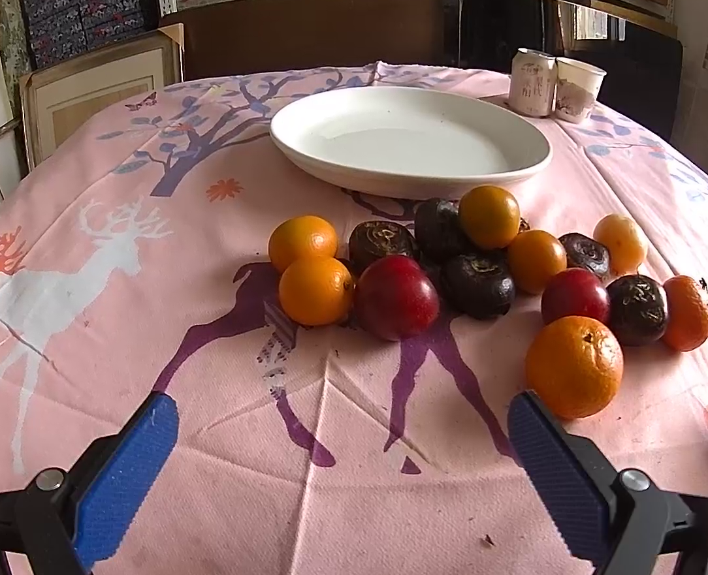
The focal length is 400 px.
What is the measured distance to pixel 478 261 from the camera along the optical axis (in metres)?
0.220

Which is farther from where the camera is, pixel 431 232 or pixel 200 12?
pixel 200 12

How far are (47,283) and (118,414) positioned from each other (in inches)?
5.41

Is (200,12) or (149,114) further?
(200,12)

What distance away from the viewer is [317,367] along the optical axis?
190mm

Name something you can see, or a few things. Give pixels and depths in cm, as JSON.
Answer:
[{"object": "large mandarin", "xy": [573, 367], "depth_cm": 14.5}]

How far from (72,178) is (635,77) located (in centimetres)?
166.2

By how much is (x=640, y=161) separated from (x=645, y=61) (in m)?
1.192

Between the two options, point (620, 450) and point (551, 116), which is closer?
point (620, 450)

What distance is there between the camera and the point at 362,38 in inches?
42.29

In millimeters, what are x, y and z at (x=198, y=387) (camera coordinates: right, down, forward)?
(-74, 48, 179)

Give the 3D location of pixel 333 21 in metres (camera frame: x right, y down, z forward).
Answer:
(-0.057, -0.815, 1.039)

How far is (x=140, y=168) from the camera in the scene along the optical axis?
0.358 metres

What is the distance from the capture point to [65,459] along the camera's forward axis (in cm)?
14.0

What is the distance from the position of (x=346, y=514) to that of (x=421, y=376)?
75 mm

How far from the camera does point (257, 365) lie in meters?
0.190

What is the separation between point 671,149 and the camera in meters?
0.406

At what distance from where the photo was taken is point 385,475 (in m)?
0.147
